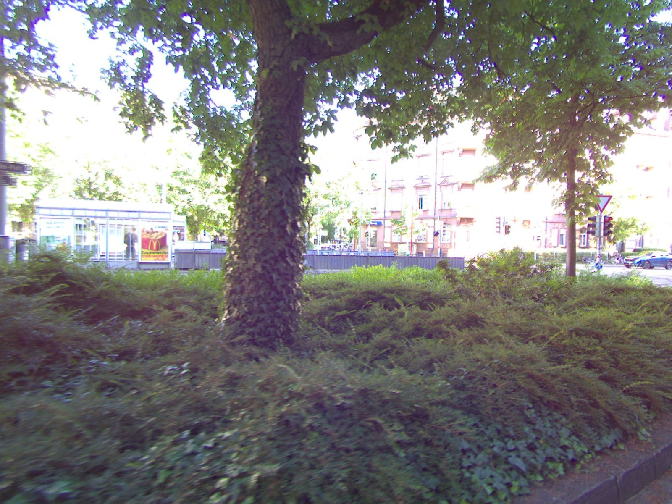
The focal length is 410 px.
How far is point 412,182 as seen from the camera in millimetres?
49683

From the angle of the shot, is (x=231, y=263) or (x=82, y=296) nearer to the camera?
(x=231, y=263)

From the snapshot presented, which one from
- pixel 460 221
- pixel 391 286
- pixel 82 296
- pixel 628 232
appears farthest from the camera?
pixel 628 232

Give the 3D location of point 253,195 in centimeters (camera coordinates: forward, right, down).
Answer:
(387, -77, -51)

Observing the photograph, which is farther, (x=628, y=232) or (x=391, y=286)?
(x=628, y=232)

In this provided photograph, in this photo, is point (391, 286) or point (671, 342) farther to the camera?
point (391, 286)

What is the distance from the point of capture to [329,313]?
200 inches

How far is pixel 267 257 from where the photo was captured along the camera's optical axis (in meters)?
3.89

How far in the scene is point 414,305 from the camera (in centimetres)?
618

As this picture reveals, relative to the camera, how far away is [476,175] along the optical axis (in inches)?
520

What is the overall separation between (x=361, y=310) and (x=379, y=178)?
48.1 meters

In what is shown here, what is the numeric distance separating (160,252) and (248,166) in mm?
16336

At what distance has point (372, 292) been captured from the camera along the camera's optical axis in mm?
5954

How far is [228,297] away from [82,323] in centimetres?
259

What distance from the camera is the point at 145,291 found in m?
5.19

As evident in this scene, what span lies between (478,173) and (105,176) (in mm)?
31008

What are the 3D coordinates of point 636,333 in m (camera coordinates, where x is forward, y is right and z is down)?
(4.31, 3.12, 0.81)

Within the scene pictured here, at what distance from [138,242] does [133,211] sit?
4.37 ft

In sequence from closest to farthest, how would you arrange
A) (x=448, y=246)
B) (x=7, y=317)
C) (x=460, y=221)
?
(x=7, y=317) → (x=448, y=246) → (x=460, y=221)

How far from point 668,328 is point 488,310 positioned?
2.31 meters

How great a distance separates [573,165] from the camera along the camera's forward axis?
34.8 ft

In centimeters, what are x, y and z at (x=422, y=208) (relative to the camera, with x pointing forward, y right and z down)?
(4924, 1023, -500)

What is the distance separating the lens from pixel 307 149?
4763 millimetres
